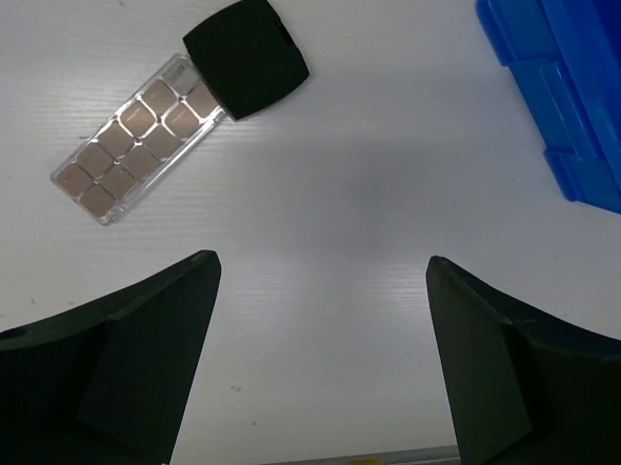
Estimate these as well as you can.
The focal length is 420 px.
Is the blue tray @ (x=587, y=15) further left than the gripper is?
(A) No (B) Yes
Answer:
A
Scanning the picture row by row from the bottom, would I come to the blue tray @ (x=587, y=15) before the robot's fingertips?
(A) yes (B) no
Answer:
B
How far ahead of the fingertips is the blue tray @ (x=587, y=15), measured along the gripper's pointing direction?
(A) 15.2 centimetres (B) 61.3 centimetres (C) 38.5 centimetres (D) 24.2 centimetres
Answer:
D
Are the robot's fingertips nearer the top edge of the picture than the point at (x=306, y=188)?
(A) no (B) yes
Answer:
A
